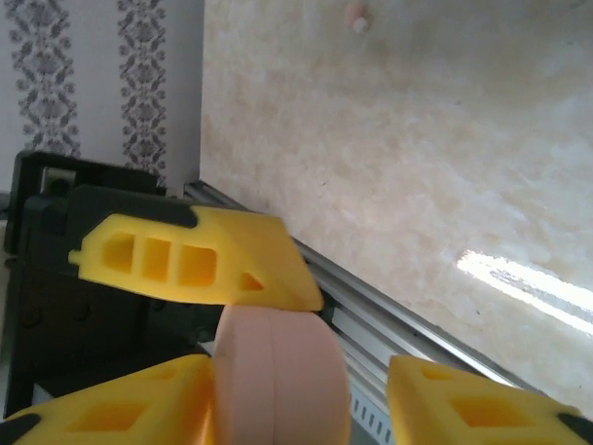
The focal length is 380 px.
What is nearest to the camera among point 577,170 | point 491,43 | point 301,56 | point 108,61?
point 577,170

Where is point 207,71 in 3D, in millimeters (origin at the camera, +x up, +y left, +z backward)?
(228, 134, -581)

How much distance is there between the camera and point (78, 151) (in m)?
0.590

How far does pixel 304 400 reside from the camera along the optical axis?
7.2cm

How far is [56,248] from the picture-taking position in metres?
0.108

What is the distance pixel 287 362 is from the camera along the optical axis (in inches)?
2.95

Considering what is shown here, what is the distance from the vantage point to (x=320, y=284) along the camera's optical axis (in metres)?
0.434

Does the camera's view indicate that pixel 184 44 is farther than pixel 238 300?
Yes

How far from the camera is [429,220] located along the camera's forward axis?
31.0cm

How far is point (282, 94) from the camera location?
44.3 cm

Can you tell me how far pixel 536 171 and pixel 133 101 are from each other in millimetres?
579

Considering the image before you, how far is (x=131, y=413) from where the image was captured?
2.78 inches

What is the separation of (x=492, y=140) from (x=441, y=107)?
0.048 m

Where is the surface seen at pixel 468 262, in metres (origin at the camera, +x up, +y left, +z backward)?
(-0.030, -0.130, -0.288)

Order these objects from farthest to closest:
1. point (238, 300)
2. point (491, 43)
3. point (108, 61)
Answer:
point (108, 61)
point (491, 43)
point (238, 300)

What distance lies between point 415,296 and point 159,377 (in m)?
0.287

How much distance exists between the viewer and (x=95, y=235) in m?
0.103

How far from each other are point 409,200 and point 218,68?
0.372 metres

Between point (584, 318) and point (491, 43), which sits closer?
point (584, 318)

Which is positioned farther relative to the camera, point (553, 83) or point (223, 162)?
point (223, 162)

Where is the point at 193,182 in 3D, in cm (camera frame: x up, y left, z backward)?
(7.4, 19.3, -71.8)

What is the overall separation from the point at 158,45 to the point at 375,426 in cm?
61.7

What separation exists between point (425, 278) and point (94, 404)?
0.956 feet
